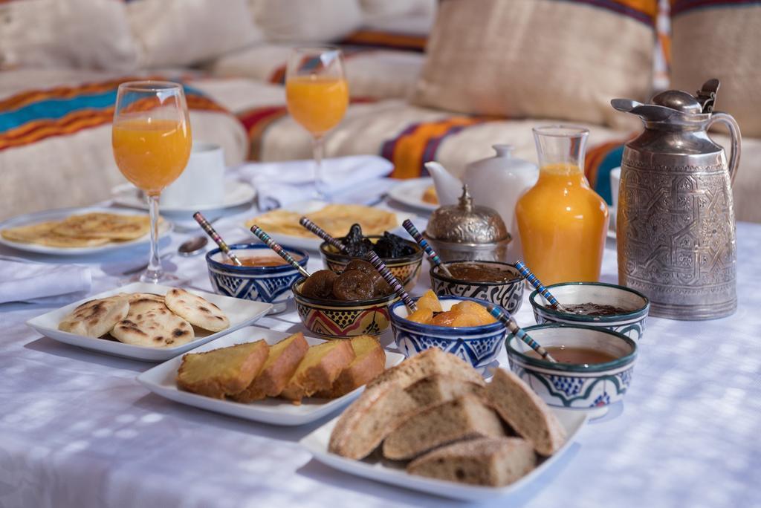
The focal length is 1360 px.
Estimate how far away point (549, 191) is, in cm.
146.0
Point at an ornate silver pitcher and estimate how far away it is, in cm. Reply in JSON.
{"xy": [679, 207], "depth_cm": 135.8}
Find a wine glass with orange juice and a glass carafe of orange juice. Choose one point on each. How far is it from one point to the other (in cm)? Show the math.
Wine glass with orange juice: at (151, 148), depth ≈ 152.0 cm
Glass carafe of orange juice: at (562, 211), depth ≈ 144.5 cm
Difference in the image plane ≈ 45.6 cm
Depth difference = 152.0 − 144.5 = 7.5 cm
Straight-line distance = √(difference in the image plane² + depth difference²) = √(45.6² + 7.5²) = 46.2 cm
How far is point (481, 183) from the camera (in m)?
1.60
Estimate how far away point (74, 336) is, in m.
1.27
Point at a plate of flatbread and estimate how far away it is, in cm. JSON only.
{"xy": [148, 321], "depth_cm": 127.2}
